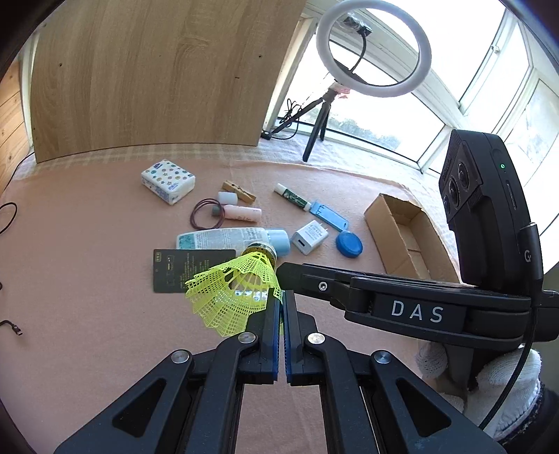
In the depth comparison of pixel (147, 151) and the yellow plastic shuttlecock at (233, 296), the closer one is the yellow plastic shuttlecock at (233, 296).
In this image, the depth of pixel (129, 251) is roughly 0.229 meters.
For pixel (173, 244) versus pixel (312, 354), the deeper object is pixel (173, 244).
Of pixel (367, 201) and pixel (315, 304), the shallower in depth is pixel (315, 304).
The camera's distance to pixel (114, 135) comes out to 0.309 meters.
Measured in 3D, the distance from the yellow plastic shuttlecock at (233, 296) to pixel (312, 354) is 0.081 meters.
